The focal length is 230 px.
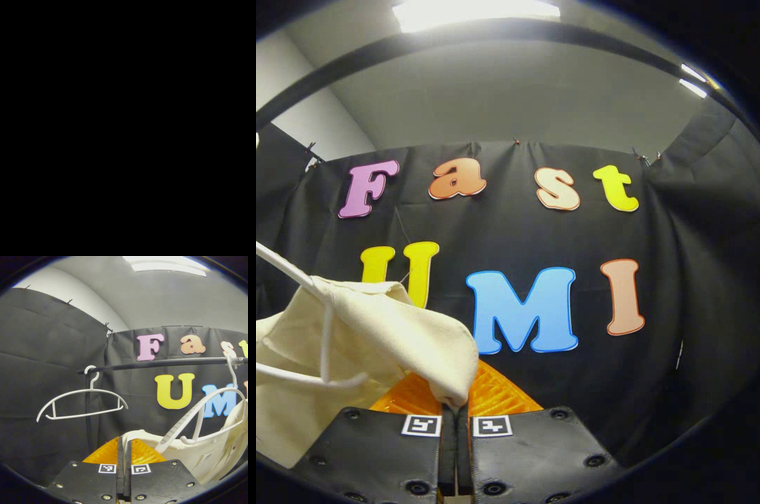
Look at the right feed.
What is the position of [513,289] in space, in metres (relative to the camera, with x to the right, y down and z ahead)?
(0.021, 0.127, 0.668)

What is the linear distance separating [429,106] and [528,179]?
156.9 centimetres

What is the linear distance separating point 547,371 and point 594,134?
2492 mm

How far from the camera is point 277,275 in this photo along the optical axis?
0.521 m

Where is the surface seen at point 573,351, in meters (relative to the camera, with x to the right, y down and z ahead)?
(0.217, 0.340, 0.611)

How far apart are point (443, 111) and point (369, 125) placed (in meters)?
0.781

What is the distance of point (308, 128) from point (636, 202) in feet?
7.309

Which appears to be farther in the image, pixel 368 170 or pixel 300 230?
pixel 368 170

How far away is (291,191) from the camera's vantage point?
2.239 ft

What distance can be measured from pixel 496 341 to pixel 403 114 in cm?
221.5

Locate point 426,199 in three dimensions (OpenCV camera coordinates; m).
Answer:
(-0.292, -0.223, 0.770)

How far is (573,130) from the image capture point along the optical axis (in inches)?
78.13

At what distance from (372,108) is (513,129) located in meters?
1.416

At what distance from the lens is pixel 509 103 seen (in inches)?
64.91

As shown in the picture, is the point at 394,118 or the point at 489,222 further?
the point at 394,118

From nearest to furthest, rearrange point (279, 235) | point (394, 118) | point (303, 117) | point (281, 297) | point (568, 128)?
1. point (281, 297)
2. point (279, 235)
3. point (303, 117)
4. point (394, 118)
5. point (568, 128)

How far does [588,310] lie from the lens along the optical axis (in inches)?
26.22

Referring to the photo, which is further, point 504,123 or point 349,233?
point 504,123

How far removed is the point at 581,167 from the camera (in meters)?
0.919

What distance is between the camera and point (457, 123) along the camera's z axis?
1809 mm

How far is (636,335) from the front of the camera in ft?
2.132

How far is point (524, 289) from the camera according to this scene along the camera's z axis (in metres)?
0.671

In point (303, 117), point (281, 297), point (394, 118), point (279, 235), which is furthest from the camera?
point (394, 118)
